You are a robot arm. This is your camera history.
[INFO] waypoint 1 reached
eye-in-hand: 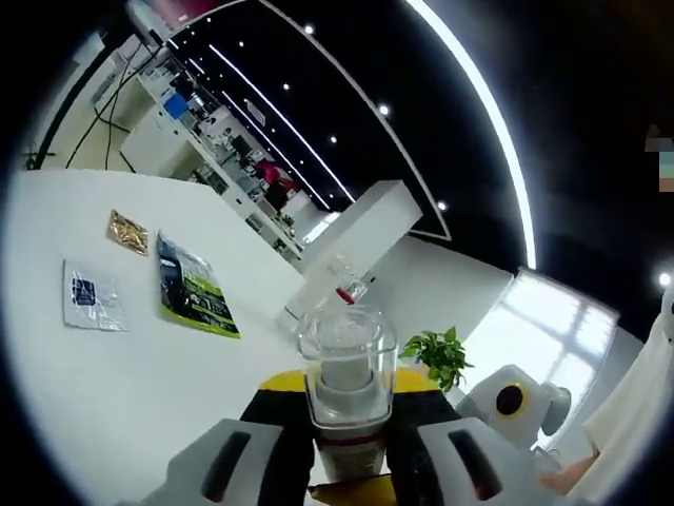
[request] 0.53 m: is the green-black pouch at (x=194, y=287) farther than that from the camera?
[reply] no
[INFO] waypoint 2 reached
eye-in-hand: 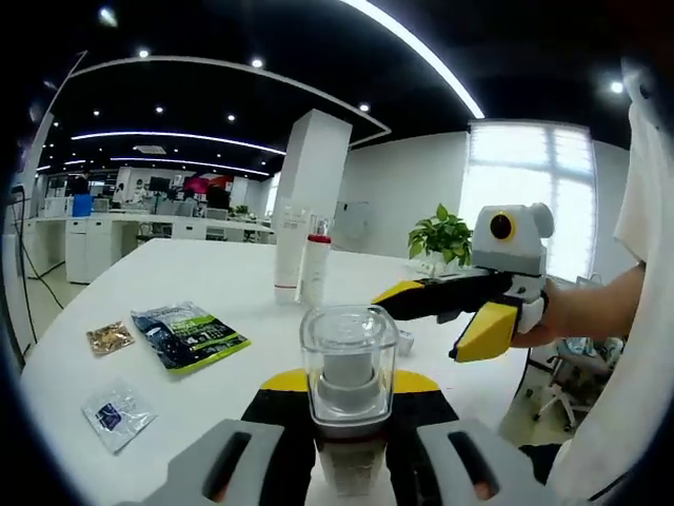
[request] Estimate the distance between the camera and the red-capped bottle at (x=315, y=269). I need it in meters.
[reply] 0.40
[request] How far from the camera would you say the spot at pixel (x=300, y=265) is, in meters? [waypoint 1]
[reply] 3.06
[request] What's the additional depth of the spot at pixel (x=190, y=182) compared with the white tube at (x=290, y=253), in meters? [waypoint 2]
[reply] 3.43
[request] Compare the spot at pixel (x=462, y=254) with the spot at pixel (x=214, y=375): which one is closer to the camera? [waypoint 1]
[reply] spot at pixel (x=214, y=375)
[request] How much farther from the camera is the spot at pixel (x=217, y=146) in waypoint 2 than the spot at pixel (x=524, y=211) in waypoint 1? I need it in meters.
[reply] 2.64
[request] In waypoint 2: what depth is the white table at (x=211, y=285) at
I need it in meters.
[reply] 0.38
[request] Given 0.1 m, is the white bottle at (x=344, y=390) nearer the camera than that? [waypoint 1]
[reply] yes
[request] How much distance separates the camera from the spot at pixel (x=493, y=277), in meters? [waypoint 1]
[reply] 2.56
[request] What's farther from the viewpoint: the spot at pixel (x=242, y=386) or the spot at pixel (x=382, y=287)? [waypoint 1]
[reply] spot at pixel (x=382, y=287)
